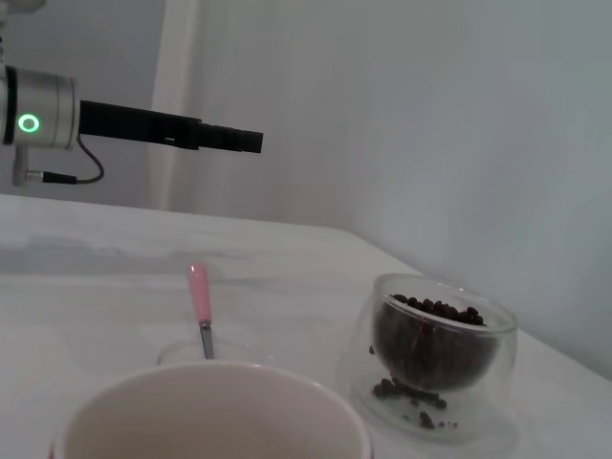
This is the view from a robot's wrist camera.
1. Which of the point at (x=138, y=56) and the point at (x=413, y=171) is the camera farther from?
The point at (x=138, y=56)
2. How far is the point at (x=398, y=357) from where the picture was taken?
32.7 cm
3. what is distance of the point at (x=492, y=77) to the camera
60.9 cm
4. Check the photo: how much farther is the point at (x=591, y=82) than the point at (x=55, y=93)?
12.2 cm
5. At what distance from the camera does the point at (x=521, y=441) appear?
35.5 cm
